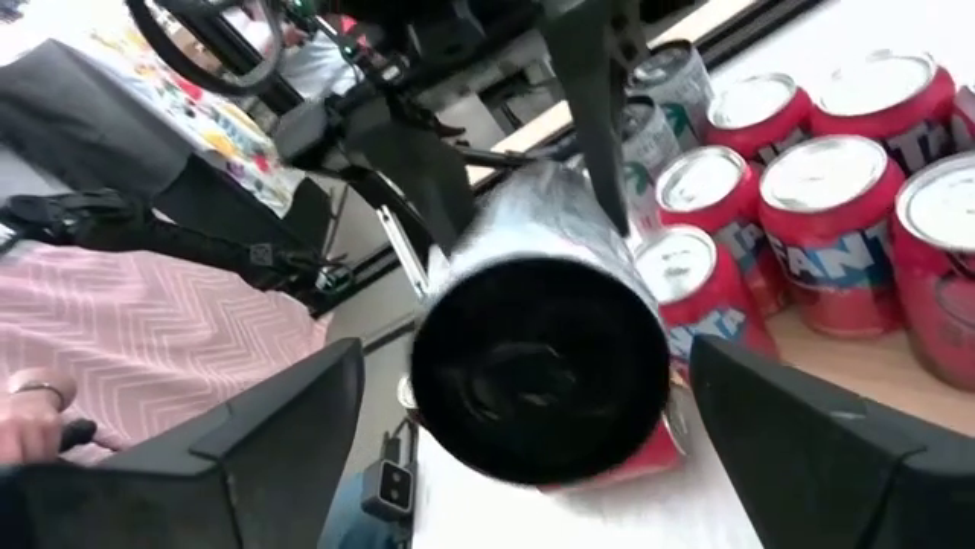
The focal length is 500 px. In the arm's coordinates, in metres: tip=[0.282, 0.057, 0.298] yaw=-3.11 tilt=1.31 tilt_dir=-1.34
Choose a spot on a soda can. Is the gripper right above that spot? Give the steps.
Soda can: at (759, 109)
Going straight down, the gripper lands at: (530, 361)
Gap right in the picture ≈ 0.113 m
Gap up in the picture ≈ 0.241 m
Picture right, in the arm's axes = (cos(yaw), sin(yaw)) = (cos(-3.11), sin(-3.11)) = (-1.000, -0.032)
Picture up, in the arm's axes = (-sin(yaw), cos(yaw)) = (0.032, -1.000)
Move = gap right · picture right + gap up · picture up = 0.113 · (-1.000, -0.032) + 0.241 · (0.032, -1.000) = (-0.105, -0.245) m
Target = tip + move = (0.282, 0.057) + (-0.105, -0.245) = (0.177, -0.188) m
Distance to move = √((-0.105)² + (-0.245)²) = 0.267 m
Lined up (within 0.02 m)? 0.267 ≥ 0.02, so no
